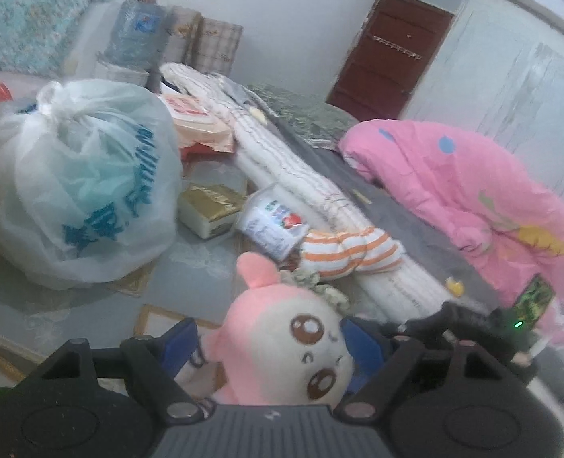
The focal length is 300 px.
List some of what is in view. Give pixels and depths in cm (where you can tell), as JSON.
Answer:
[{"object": "pink quilt", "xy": [469, 187], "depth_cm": 62.5}, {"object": "green scrunchie", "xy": [333, 294]}, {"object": "knotted white plastic bag", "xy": [67, 179], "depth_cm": 15.2}, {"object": "long rolled white blanket", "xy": [305, 170], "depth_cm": 40.8}, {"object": "gold box", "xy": [207, 208], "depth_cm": 28.3}, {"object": "yogurt cup", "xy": [272, 224], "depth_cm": 28.4}]

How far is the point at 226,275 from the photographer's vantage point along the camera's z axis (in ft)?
0.85

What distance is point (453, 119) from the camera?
2.10 meters

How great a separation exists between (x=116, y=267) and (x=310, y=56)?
8.546ft

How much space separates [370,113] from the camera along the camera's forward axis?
2603 millimetres

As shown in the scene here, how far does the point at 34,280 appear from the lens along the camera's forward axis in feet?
0.49

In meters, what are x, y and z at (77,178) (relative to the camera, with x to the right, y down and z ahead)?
(-0.130, -0.035, 0.158)

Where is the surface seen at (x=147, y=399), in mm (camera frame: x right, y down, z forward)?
(-32, 41, 59)

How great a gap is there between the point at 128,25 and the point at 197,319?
5.282ft

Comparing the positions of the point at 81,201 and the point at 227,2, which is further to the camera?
the point at 227,2

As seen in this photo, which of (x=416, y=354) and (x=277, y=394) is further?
(x=277, y=394)

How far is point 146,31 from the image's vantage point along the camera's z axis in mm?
1204

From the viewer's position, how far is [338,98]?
2755 mm

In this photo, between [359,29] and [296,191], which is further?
[359,29]

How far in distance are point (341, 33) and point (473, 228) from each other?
97.27 inches

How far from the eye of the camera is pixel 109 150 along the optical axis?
18.1 centimetres

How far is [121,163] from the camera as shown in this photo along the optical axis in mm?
186

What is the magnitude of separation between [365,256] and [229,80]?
563 mm
